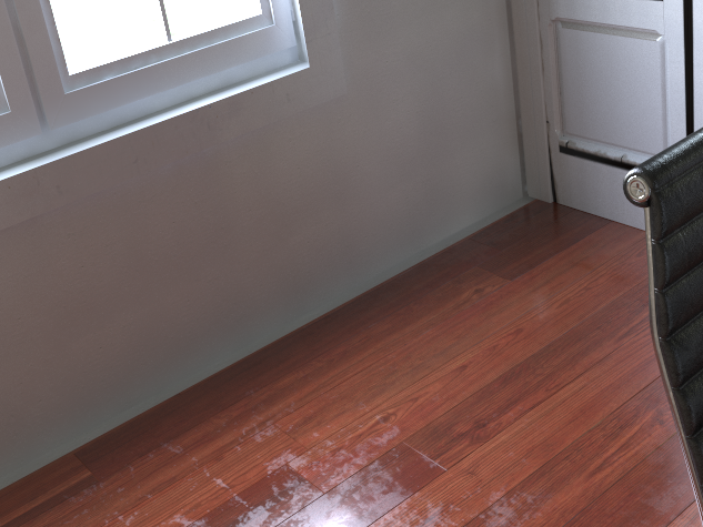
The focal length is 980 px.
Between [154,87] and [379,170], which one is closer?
[154,87]

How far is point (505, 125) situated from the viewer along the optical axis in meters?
3.15

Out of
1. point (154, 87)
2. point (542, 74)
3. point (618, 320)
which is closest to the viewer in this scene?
point (154, 87)

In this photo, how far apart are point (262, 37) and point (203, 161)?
14.8 inches

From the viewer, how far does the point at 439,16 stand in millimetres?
2836

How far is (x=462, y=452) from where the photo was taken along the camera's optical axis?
2213 millimetres

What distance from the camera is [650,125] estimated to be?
2.78 metres

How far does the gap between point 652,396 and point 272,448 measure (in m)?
0.88

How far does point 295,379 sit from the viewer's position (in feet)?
8.36

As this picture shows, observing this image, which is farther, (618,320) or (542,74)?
(542,74)

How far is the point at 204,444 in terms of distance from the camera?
2372 mm

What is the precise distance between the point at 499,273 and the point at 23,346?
132 cm

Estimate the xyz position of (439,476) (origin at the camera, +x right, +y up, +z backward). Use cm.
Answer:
(19, -45, -215)

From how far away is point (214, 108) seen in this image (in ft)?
8.04

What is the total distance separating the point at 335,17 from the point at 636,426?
1284 millimetres

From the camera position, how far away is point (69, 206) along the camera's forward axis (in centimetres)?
229

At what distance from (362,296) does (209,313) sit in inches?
18.4

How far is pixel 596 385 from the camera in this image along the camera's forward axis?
7.70ft

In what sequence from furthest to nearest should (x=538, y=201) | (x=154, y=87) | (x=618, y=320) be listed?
(x=538, y=201)
(x=618, y=320)
(x=154, y=87)

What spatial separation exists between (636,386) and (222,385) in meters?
1.02

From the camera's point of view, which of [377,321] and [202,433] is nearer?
[202,433]

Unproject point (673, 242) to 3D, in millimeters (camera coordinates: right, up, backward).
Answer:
(319, 21, -974)

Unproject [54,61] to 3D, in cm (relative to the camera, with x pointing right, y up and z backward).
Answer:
(-68, 46, -223)
